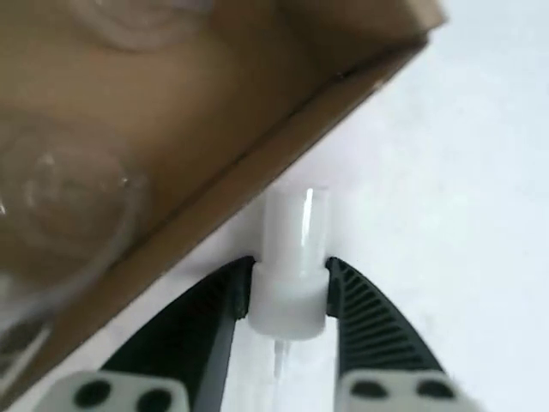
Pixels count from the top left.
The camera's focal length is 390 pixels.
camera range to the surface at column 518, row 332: 16.8 centimeters.
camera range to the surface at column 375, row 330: 9.3 centimeters.
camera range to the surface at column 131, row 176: 12.7 centimeters.
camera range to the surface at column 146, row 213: 13.0 centimeters.
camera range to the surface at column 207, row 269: 13.6 centimeters.
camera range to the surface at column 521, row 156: 15.2 centimeters.
